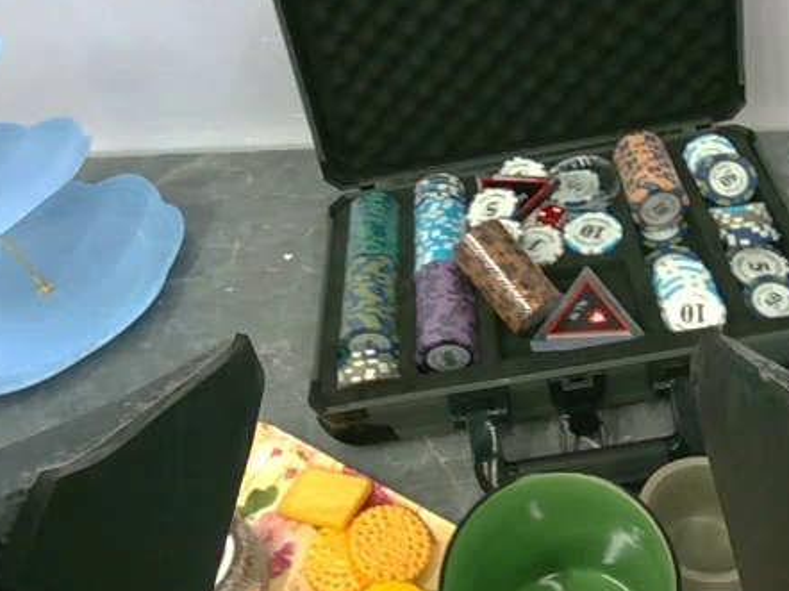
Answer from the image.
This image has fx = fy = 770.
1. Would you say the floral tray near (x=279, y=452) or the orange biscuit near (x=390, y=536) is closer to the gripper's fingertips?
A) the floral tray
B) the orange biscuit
B
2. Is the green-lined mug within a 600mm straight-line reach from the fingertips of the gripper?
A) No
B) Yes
B
